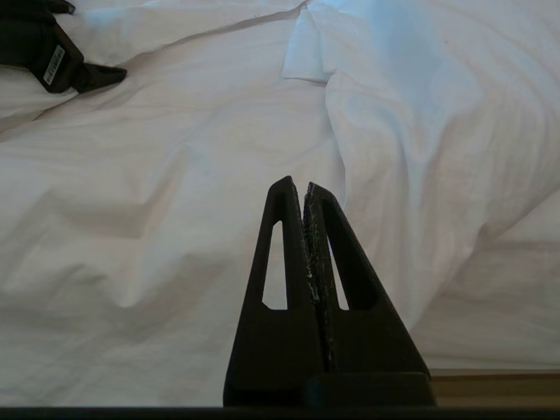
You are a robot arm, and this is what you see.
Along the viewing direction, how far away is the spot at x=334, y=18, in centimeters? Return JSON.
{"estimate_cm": 36.8}
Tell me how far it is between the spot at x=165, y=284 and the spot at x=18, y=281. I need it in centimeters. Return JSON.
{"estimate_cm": 10.2}
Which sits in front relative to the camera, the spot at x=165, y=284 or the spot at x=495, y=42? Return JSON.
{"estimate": "spot at x=165, y=284"}
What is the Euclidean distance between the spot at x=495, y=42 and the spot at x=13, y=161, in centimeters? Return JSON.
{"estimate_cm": 39.6}
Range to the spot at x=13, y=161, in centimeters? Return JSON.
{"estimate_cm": 27.5}
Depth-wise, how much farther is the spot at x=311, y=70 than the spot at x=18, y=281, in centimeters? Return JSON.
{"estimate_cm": 10.8}
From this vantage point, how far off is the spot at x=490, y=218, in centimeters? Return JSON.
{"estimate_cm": 29.2}
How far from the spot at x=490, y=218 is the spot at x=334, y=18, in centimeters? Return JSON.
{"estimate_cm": 23.5}
